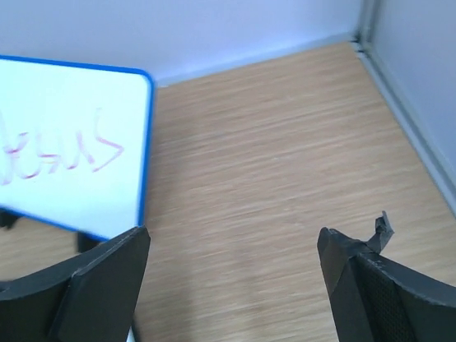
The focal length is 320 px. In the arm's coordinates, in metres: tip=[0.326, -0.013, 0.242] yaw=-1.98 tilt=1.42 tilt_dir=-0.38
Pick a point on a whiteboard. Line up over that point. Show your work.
Whiteboard: pixel (62, 137)
Going straight down, the gripper lands at: (270, 322)
Error right in the picture: about -0.244 m
Error up in the picture: about 0.207 m
Picture right, in the arm's axes = (cos(yaw), sin(yaw)) = (cos(-1.98), sin(-1.98)) = (-0.398, -0.917)
Picture up, in the arm's axes = (-sin(yaw), cos(yaw)) = (0.917, -0.398)
Move = error right * picture right + error up * picture up = -0.244 * (-0.398, -0.917) + 0.207 * (0.917, -0.398) = (0.287, 0.141) m
Goal = tip + move = (0.326, -0.013) + (0.287, 0.141) = (0.613, 0.128) m
Distance to move = sqrt(0.287^2 + 0.141^2) = 0.320 m
Already lined up (within 0.02 m)? 0.320 >= 0.02, so no
